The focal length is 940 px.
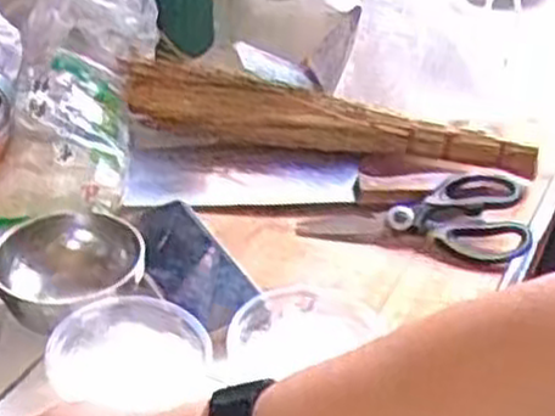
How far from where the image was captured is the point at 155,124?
979 mm

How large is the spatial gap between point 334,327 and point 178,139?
333mm

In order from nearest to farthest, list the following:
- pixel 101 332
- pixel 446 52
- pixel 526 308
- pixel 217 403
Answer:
pixel 526 308, pixel 217 403, pixel 101 332, pixel 446 52

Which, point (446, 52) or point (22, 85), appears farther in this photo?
point (446, 52)

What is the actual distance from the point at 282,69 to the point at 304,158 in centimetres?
11.4

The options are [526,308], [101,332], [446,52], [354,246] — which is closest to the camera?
[526,308]

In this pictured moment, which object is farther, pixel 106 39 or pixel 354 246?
pixel 106 39

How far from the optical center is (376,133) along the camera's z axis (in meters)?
0.956

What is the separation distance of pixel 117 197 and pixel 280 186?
0.644 feet

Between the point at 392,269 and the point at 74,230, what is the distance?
0.910ft

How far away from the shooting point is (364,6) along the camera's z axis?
100.8cm

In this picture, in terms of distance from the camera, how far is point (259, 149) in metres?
0.970

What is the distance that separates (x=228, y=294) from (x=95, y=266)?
11.5cm

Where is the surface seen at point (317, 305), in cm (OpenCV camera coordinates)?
(3.2, 8.0, 76.9)

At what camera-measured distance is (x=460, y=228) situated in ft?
2.858

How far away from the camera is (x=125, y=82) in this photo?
0.983 m

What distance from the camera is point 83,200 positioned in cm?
85.8

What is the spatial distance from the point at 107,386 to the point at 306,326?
165 millimetres

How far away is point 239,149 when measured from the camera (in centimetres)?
97.0

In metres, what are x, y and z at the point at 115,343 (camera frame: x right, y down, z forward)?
(-0.123, 0.103, 0.703)

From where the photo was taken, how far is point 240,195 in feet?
3.281

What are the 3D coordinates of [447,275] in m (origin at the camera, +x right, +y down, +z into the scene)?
(0.148, 0.059, 0.838)

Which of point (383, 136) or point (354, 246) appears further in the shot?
point (383, 136)
